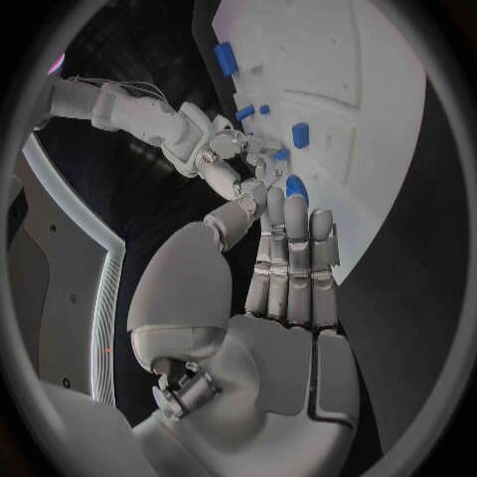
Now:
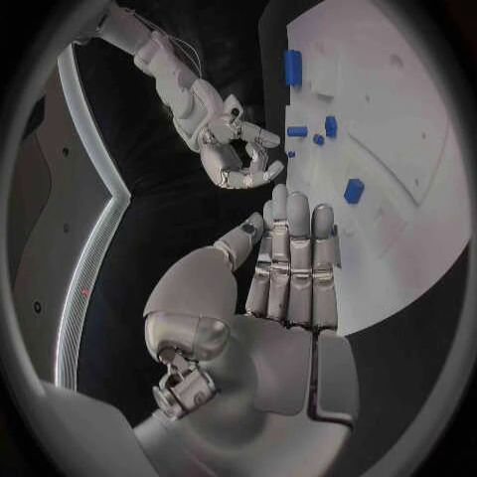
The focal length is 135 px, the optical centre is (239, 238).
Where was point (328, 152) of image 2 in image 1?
[274, 115]
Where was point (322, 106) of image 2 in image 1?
[257, 78]
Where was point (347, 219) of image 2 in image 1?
[307, 164]
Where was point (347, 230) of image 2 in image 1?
[311, 174]
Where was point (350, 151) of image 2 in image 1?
[287, 103]
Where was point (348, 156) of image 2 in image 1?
[288, 108]
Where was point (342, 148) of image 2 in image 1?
[281, 104]
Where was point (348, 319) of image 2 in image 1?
[342, 259]
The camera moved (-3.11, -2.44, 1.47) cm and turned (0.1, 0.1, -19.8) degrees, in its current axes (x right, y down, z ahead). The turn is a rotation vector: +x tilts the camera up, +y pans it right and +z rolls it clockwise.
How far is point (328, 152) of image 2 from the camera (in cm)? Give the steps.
In image 1: (274, 115)
Lens distortion: too large to triangulate
Estimated depth ~ 16.7 cm
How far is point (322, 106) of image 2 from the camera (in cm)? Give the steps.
In image 1: (257, 78)
Lens distortion: too large to triangulate
Estimated depth ~ 14.9 cm
